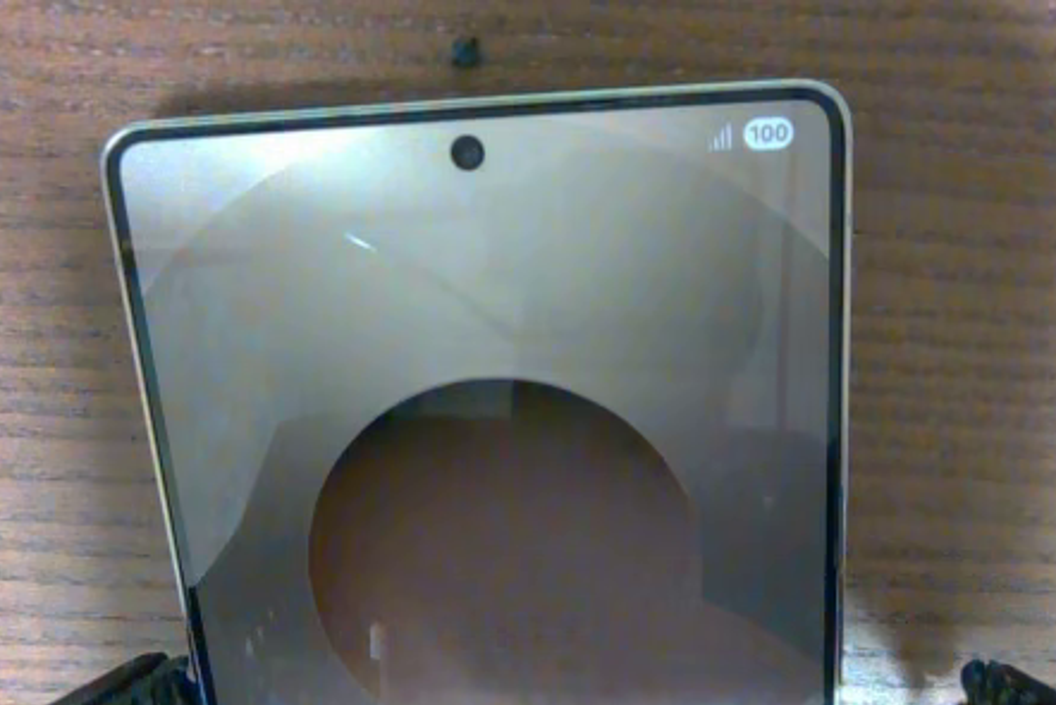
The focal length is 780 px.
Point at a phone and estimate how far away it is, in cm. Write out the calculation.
Position in the image: (486, 302)
Edge pixels: (158, 473), (841, 469)
Apparent span = √((841 − 158)² + (473 − 469)²) = 683 px
Physical span ≈ 7.7 cm
Distance from the camera = focal length × physical span ÷ apparent span = 780 × 7.7 ÷ 683 = 8.8 cm
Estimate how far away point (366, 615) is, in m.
0.092
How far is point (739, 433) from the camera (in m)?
0.087
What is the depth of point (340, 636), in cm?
9.2
